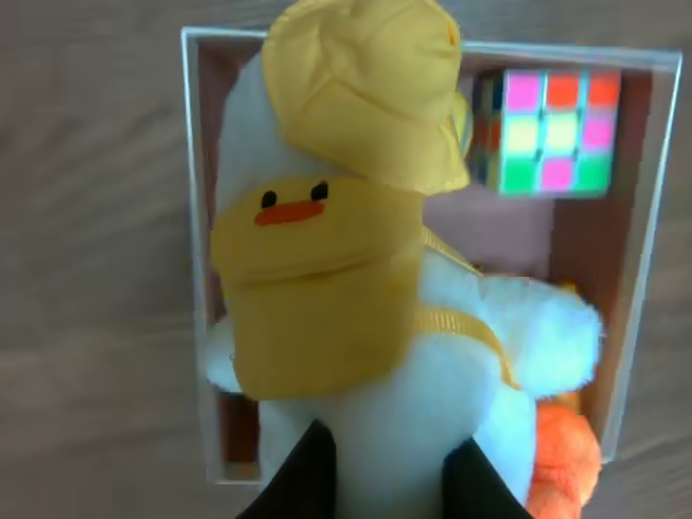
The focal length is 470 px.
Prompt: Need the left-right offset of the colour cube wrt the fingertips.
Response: right by 7.0 cm

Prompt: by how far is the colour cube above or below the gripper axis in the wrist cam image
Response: up by 4.0 cm

